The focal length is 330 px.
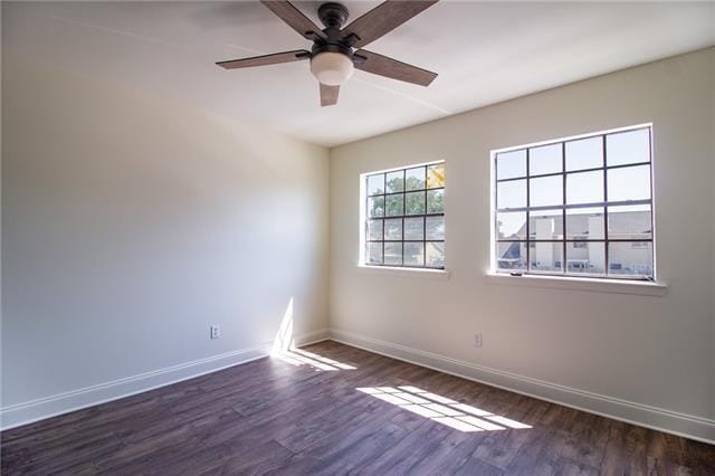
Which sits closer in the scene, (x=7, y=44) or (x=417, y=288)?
(x=7, y=44)

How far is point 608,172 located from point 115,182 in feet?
13.1

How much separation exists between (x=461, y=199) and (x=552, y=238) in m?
0.87

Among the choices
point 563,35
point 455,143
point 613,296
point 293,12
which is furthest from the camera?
point 455,143

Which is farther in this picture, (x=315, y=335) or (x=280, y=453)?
(x=315, y=335)

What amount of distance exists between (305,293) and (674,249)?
3.51m

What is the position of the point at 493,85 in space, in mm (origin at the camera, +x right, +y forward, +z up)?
(1105, 2693, 1241)

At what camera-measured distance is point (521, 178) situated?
3035 mm

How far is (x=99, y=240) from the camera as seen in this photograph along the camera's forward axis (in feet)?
8.79

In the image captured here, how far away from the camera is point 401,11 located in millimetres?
1458

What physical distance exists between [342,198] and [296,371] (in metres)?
2.21

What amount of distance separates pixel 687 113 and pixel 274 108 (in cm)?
321

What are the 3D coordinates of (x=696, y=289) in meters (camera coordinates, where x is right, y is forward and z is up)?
(2.26, 2.20, -0.35)

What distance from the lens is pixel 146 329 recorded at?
2.91 meters

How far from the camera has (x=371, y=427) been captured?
7.75ft

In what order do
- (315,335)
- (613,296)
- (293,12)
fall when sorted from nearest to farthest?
(293,12) → (613,296) → (315,335)

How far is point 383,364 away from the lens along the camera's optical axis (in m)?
3.55

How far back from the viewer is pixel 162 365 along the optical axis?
3.00 m

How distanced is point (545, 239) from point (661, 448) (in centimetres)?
157

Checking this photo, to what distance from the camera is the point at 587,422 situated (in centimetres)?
240

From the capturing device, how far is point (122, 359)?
278cm

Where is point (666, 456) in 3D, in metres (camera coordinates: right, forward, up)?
(1.89, 2.03, -1.34)
